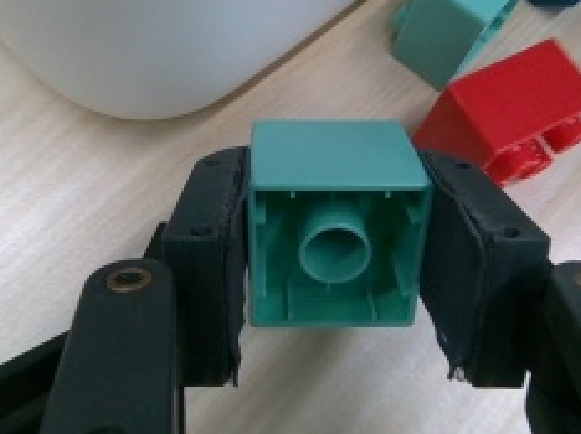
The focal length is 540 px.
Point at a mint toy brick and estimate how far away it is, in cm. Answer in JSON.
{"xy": [341, 184], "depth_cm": 8.0}
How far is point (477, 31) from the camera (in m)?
0.129
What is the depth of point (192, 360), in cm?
7.6
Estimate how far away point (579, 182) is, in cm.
14.6
